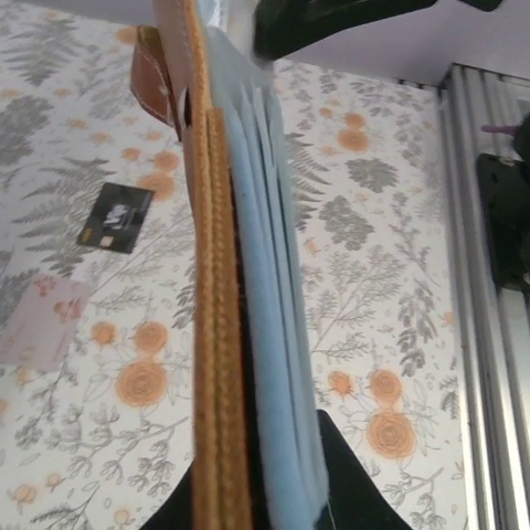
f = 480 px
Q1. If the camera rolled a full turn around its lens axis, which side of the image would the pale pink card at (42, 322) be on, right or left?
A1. left

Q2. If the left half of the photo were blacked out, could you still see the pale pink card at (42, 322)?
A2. no

